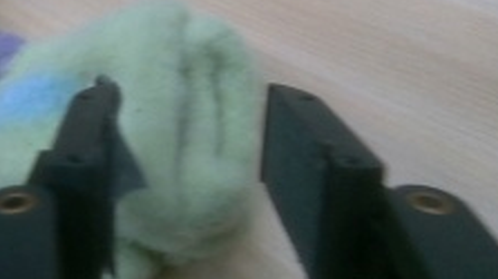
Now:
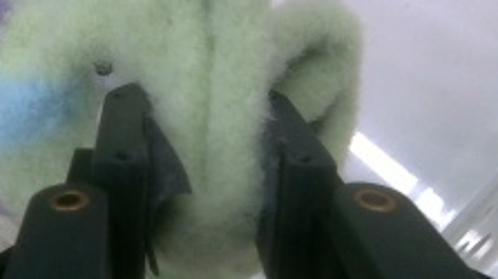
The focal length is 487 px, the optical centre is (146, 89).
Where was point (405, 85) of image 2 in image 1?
out of view
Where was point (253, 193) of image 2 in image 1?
moved
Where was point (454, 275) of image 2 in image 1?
on the gripper
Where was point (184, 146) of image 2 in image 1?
moved
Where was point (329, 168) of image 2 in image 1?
on the gripper
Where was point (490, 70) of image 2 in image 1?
out of view
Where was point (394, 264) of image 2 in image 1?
on the gripper
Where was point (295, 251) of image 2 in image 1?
on the gripper
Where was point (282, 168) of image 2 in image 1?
on the gripper
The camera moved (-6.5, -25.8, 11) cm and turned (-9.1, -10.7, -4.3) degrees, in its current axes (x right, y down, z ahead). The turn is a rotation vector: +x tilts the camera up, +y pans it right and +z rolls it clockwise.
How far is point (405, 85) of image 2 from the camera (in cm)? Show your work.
In image 1: out of view, so can't triangulate
Depth by eye ≈ 17.7 cm
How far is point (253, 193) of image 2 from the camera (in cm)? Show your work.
In image 1: it moved, so can't triangulate
Depth by eye ≈ 7.6 cm
